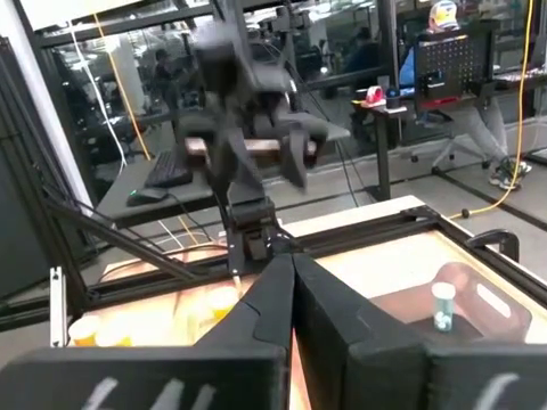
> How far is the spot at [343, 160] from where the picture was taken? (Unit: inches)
142.0 inches.
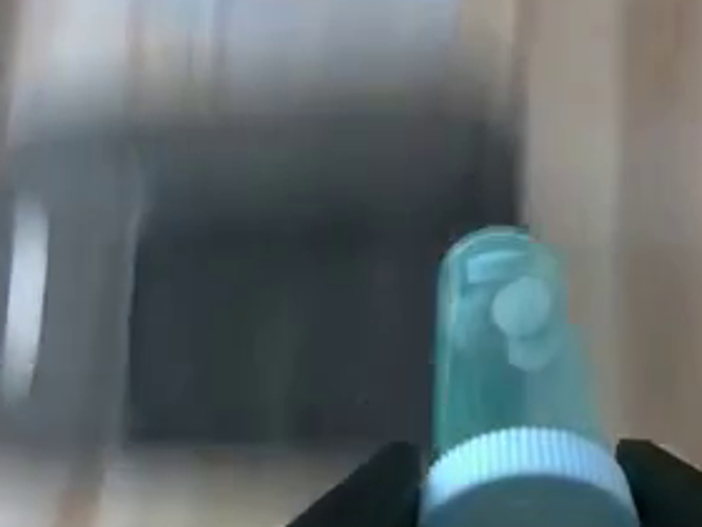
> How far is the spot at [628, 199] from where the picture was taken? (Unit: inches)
13.7 inches.
